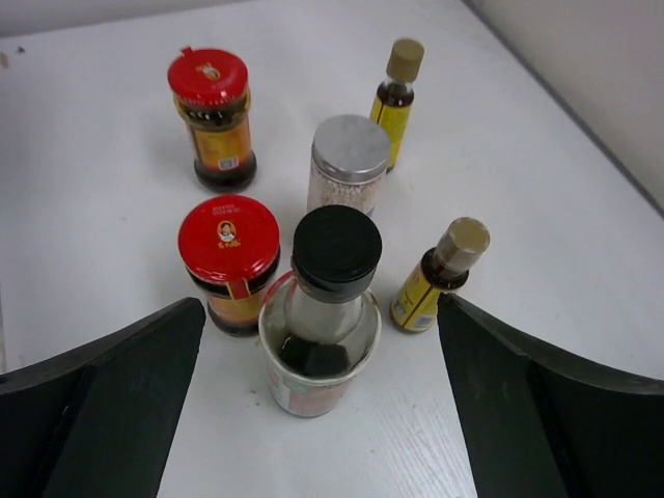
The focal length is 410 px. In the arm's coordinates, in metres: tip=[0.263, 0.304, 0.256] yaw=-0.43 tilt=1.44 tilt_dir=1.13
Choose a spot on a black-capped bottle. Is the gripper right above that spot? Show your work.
Black-capped bottle: at (336, 252)
Where the gripper would land: (319, 304)
Offset right in the picture ~ 0.004 m
Offset up in the picture ~ 0.012 m
Picture right, in the arm's axes = (cos(yaw), sin(yaw)) = (cos(-0.43), sin(-0.43)) = (0.909, -0.417)
Picture up, in the arm's axes = (-sin(yaw), cos(yaw)) = (0.417, 0.909)
Move = offset right * picture right + offset up * picture up = 0.004 * (0.909, -0.417) + 0.012 * (0.417, 0.909) = (0.009, 0.009) m
Target = tip + move = (0.263, 0.304) + (0.009, 0.009) = (0.272, 0.313) m
Distance to move = sqrt(0.009**2 + 0.009**2) = 0.013 m
Lined up (within 0.02 m)? 0.013 < 0.02, so yes
